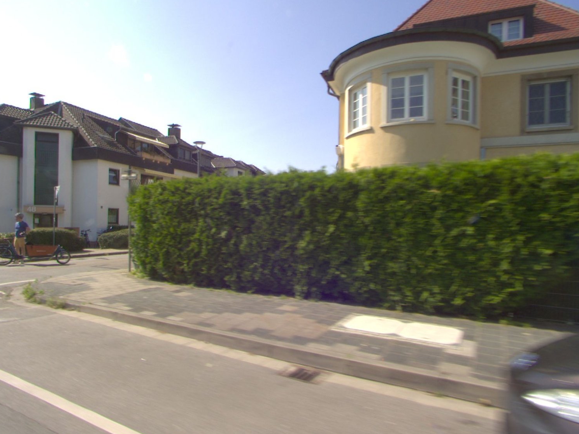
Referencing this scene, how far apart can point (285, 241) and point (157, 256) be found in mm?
3729

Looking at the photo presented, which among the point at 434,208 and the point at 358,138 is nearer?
the point at 434,208

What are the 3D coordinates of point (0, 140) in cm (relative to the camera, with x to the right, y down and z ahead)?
(-1881, -481, 2365)

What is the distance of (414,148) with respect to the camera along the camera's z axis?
1247cm

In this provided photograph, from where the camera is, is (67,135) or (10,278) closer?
(10,278)

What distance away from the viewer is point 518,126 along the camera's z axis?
13633 mm

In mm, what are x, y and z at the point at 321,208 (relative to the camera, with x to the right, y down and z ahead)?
(595, -154, 7308)

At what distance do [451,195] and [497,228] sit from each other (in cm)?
80

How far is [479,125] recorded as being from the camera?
13.2 m

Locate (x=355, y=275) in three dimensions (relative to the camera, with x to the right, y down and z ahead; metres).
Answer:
(1.18, 1.01, 6.98)

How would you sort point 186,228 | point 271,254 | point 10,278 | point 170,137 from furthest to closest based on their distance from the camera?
point 170,137
point 10,278
point 186,228
point 271,254

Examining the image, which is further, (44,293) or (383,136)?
(383,136)

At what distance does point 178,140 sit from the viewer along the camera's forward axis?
34807 millimetres

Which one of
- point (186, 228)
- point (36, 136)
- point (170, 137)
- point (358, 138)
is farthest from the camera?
point (170, 137)

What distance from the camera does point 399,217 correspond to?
21.9ft

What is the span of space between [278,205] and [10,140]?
25.1 m

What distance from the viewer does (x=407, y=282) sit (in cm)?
661

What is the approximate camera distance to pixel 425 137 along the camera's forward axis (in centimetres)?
1241

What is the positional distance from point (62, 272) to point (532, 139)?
1583 cm

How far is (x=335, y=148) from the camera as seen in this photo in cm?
1540

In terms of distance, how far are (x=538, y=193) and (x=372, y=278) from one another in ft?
9.07

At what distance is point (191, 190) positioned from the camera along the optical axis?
29.0 ft

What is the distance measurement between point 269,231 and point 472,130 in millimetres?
8726
